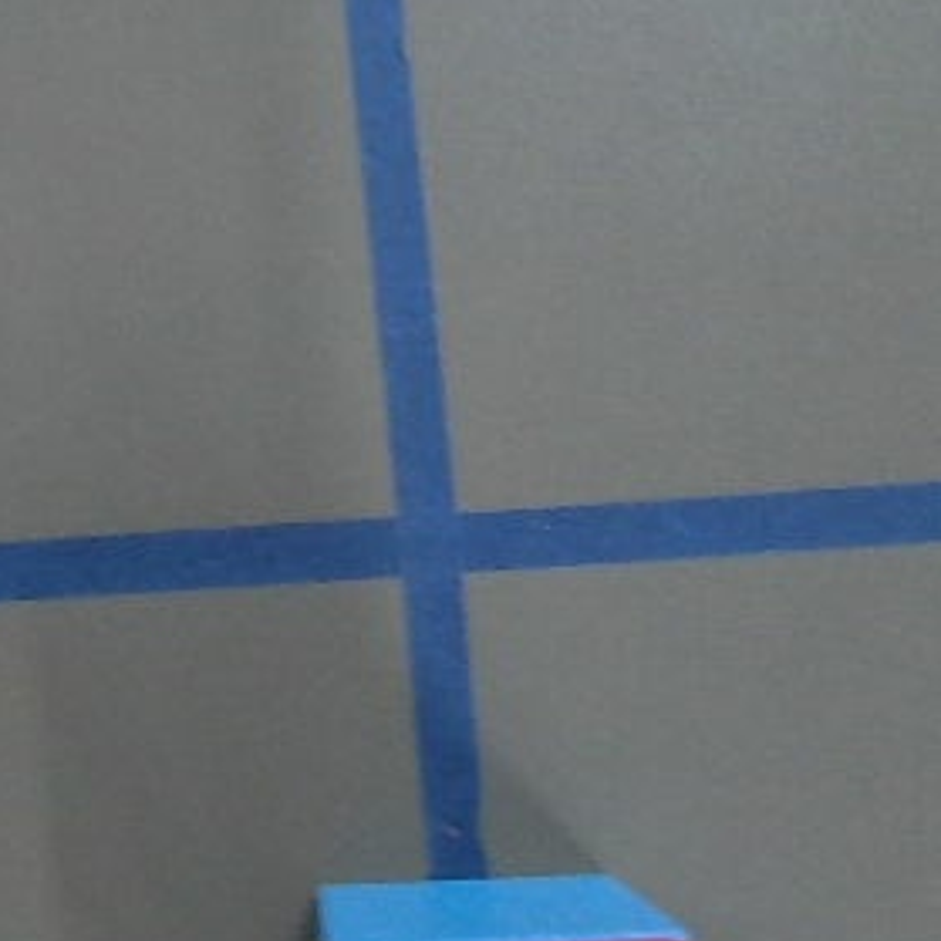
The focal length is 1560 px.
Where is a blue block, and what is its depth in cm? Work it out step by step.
Pixel: (541, 912)
Edges: (321, 922), (654, 909)
Size in pixels = √((654 − 321)² + (922 − 909)²) = 333 px
Actual size ≈ 4.8 cm
Distance = focal length × actual size ÷ size in pixels = 1560 × 4.8 ÷ 333 = 22.5 cm
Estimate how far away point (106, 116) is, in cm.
26.7
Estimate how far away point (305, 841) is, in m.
0.256
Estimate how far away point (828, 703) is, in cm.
25.5
